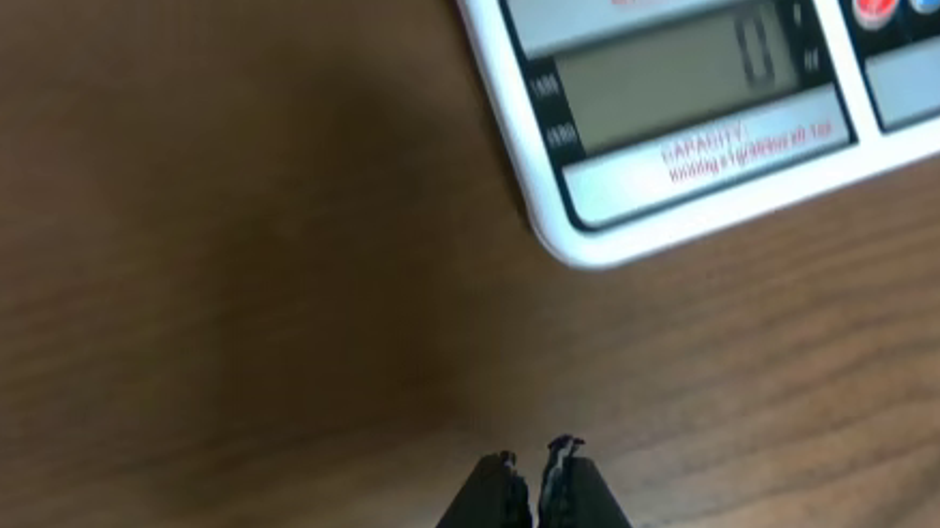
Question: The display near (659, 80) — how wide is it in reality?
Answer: 0.8 in.

